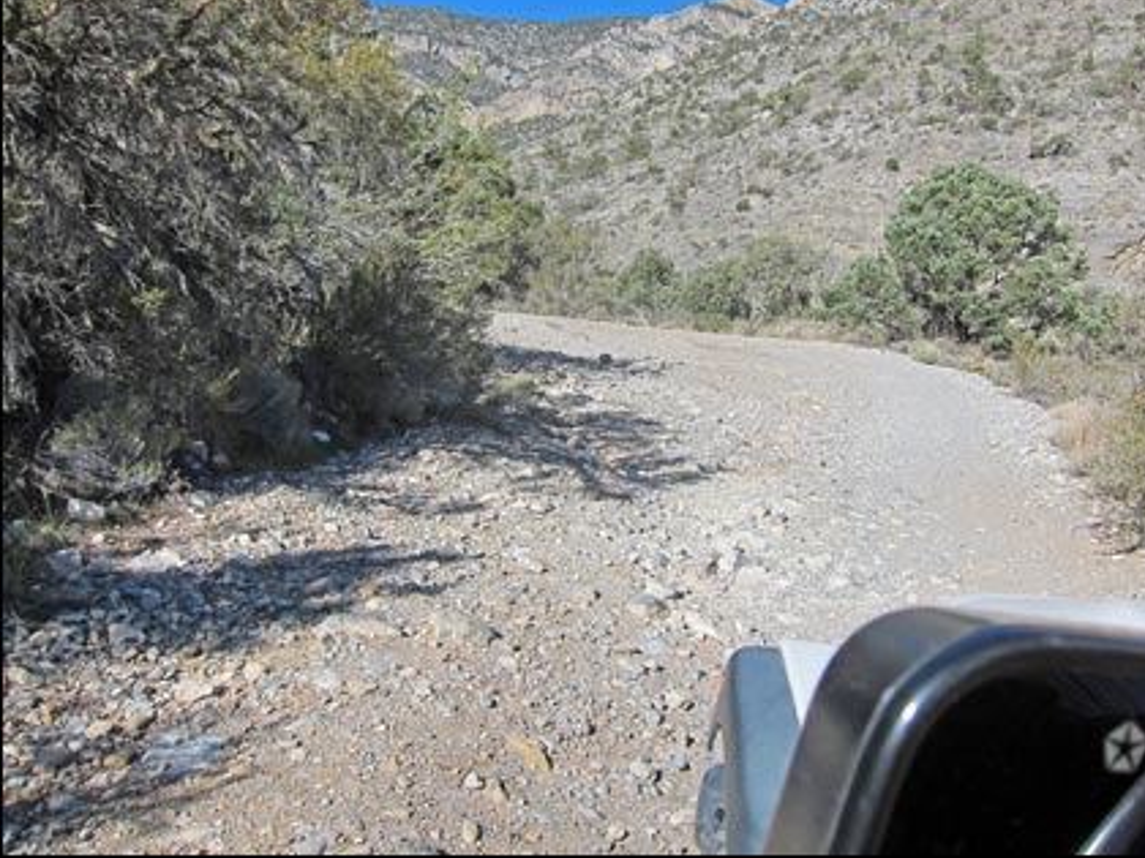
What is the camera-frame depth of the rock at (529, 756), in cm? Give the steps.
Edges: (512, 734), (547, 772)
Physical size parallel to the image plane ~ 17.4 cm
Size in pixels = sqrt((547 - 512)**2 + (772 - 734)**2) = 52 px
Focal length ~ 1170 px
Distance from the camera = focal length * physical size / size in pixels = 1170 * 17.4 / 52 = 391.5 cm
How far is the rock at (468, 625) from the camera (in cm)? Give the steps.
Edges: (427, 624), (498, 631)
Physical size parallel to the image plane ~ 31.1 cm
Size in pixels = sqrt((498 - 427)**2 + (631 - 624)**2) = 71 px
Distance from the camera = focal length * physical size / size in pixels = 1170 * 31.1 / 71 = 512.5 cm
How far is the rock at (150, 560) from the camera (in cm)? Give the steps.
Edges: (123, 566), (181, 557)
Physical size parallel to the image plane ~ 27.7 cm
Size in pixels = sqrt((181 - 123)**2 + (566 - 557)**2) = 59 px
Distance from the camera = focal length * physical size / size in pixels = 1170 * 27.7 / 59 = 549.3 cm
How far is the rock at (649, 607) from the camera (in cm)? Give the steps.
Edges: (627, 602), (667, 610)
Physical size parallel to the image plane ~ 20.2 cm
Size in pixels = sqrt((667 - 627)**2 + (610 - 602)**2) = 41 px
Distance from the camera = focal length * physical size / size in pixels = 1170 * 20.2 / 41 = 576.4 cm
